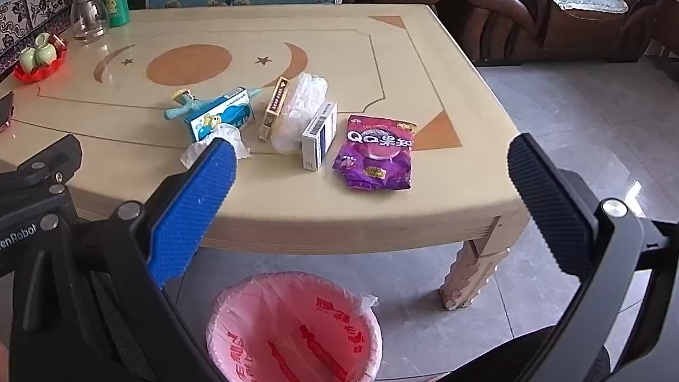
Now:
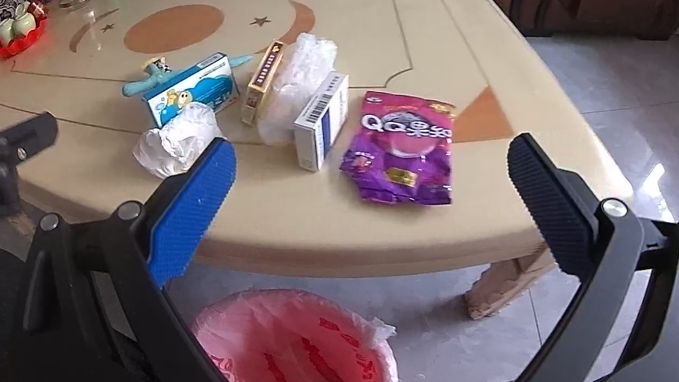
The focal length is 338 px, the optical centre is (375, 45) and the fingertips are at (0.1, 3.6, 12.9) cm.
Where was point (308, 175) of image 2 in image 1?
[309, 174]
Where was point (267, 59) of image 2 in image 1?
[277, 92]
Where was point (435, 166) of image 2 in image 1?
[400, 165]
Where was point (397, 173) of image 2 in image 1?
[373, 170]
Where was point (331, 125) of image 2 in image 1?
[326, 138]
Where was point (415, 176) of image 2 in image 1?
[385, 172]
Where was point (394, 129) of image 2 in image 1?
[370, 141]
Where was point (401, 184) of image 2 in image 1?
[375, 177]
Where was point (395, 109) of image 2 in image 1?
[371, 127]
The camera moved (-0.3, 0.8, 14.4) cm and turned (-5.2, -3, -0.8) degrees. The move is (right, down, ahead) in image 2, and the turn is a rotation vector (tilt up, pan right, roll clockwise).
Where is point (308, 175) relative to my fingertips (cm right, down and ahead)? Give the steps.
Match in image 1: (309, 174)
Lens distortion: too large to triangulate
Estimated depth ≈ 30.3 cm
Right of the camera ≈ -6.5 cm
Down from the camera ≈ 12.5 cm
From the fingertips = (right, down, depth) - fingertips = (-6.5, 12.5, 30.3) - (0.1, 3.6, 12.9) = (-6.6, 8.9, 17.4) cm
Would closing now pinch that exact spot? no
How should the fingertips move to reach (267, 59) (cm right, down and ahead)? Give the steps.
Match in image 1: (277, 92)
Lens distortion: small
With the camera's turn undone = (277, 92) rotated by (5.2, 3, 0.8) degrees = (296, 59)
Parallax in x = 296 - 267 = 29 px
Pixels from centre = 296 - 375 = -79 px
Depth = (focal length * move right - pixels from centre * move ahead) / parallax = (338 * (-0.3) - (-79) * 14.4) / 29 = (-101.4 - (-1137.6)) / 29 = 1036.2 / 29 = 35.7 cm
Right of the camera ≈ -11.8 cm
Down from the camera ≈ 1.5 cm
From the fingertips = (right, down, depth) - fingertips = (-11.8, 1.5, 35.7) - (0.1, 3.6, 12.9) = (-11.9, -2.1, 22.8) cm
Would closing now pinch that exact spot? no
